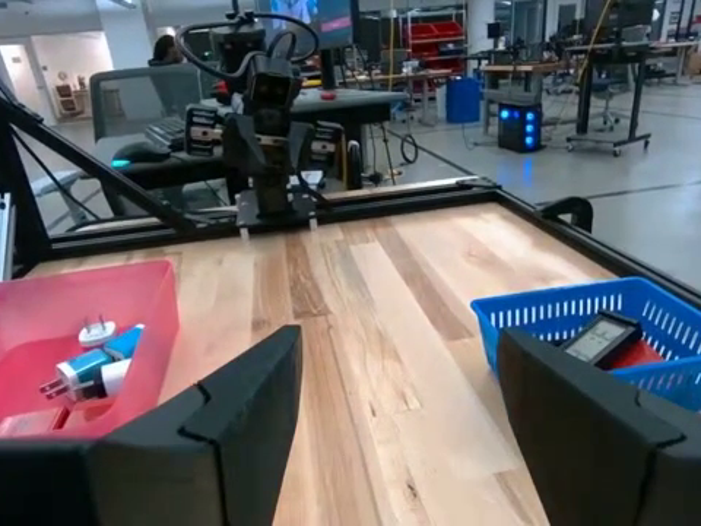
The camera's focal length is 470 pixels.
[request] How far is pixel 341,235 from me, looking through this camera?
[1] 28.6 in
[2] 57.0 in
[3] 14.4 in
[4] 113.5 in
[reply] 1
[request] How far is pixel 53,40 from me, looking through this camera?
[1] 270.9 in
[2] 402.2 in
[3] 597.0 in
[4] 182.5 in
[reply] 4
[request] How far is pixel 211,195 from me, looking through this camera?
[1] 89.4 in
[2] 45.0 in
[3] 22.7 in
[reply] 2
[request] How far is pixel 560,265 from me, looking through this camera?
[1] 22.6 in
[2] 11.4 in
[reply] 1
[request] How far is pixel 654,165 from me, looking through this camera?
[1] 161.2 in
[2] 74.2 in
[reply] 1
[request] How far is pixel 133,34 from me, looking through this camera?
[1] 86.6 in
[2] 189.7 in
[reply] 2
